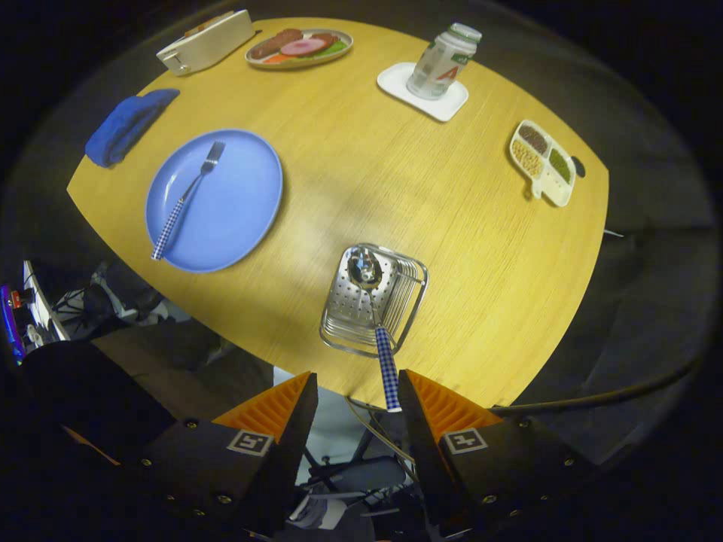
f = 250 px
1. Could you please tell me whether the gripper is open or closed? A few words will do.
It is open.
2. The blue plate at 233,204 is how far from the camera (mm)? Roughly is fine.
274
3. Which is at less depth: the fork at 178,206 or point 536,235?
fork at 178,206
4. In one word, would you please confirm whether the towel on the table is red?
Blue.
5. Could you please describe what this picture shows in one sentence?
A gripper with orange-lined fingers is above a yellow wood-look table holding a blue plate with a fork, a spoon on a metal rack, a can on a white tray, a divided dish, a plate of food, a blue cloth and a white container.
